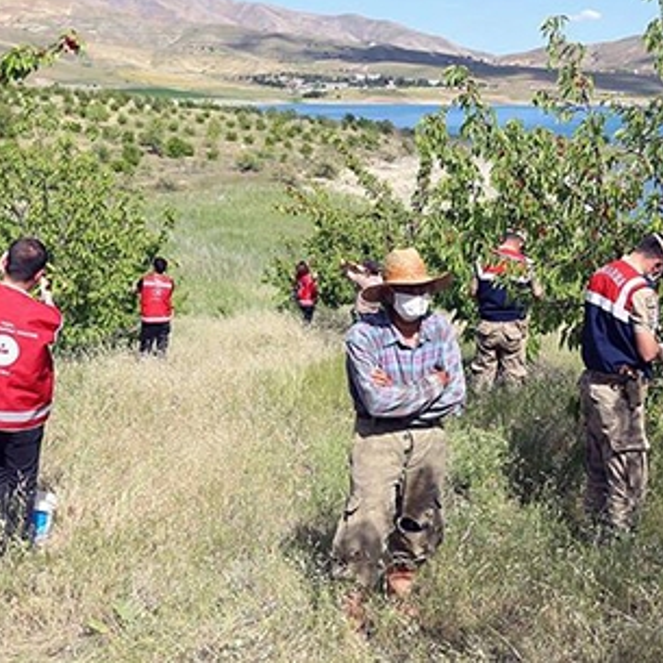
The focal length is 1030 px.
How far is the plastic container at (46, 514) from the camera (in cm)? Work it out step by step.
Edge pixels: (48, 490), (36, 543)
Real size ≈ 30.5 cm
Size in the image = sqrt((48 - 36)^2 + (543 - 490)^2) = 54 px
Distance from the camera = focal length * real size / size in the image = 1030 * 30.5 / 54 = 581.8 cm
